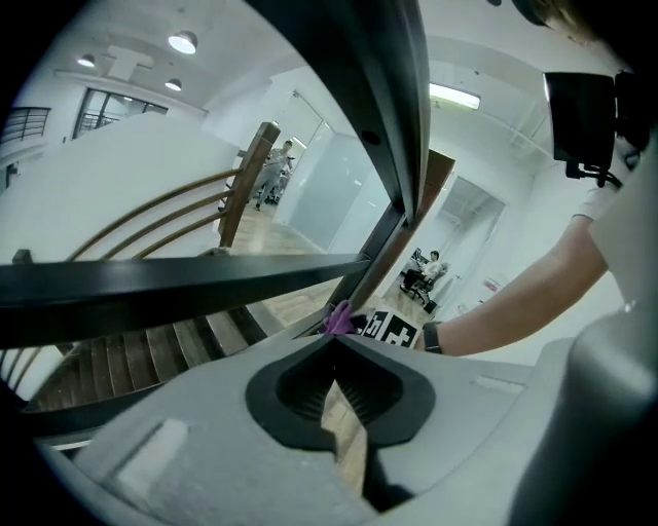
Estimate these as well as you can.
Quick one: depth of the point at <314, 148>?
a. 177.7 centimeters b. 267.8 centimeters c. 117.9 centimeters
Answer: b.
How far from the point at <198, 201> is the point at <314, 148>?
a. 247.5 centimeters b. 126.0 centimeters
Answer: a.
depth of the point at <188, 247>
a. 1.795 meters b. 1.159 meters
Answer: b.
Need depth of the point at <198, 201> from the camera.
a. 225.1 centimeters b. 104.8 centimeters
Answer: b.
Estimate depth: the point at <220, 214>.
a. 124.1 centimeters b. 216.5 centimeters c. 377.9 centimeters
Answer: a.
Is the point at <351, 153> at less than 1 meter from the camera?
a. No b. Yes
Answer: a.
